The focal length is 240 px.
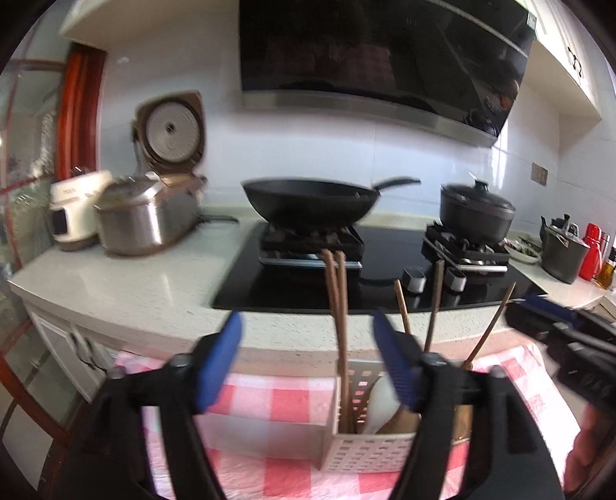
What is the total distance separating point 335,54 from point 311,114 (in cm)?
24.2

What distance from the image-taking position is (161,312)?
0.318 m

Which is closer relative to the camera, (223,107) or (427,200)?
(223,107)

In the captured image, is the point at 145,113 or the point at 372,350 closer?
the point at 372,350

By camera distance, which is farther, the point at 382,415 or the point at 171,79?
the point at 171,79

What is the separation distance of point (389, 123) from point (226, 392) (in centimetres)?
87.5

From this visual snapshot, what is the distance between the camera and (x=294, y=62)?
501mm

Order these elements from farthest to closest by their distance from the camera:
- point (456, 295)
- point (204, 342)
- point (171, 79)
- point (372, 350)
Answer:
point (171, 79)
point (456, 295)
point (372, 350)
point (204, 342)

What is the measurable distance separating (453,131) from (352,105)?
37.1 centimetres

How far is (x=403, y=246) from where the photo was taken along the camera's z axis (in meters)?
0.629

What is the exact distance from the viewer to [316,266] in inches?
19.00

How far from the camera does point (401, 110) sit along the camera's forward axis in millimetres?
606

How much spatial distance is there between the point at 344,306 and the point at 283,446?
0.727 ft

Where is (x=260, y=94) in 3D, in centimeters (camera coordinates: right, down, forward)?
(-13.6, -45.2, 57.8)

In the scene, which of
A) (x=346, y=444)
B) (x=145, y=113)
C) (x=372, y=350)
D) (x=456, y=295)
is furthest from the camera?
(x=145, y=113)

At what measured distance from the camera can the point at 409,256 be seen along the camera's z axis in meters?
0.563

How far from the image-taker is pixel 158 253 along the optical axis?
51.1 cm

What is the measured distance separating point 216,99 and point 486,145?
995 mm

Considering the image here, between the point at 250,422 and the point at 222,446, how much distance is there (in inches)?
2.19

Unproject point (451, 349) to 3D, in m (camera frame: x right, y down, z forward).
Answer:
(0.223, 0.153, 0.299)

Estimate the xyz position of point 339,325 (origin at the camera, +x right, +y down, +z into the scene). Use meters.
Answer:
(0.024, 0.058, 0.177)

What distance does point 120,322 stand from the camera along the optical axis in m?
0.279

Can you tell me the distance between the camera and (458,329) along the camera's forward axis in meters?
0.314
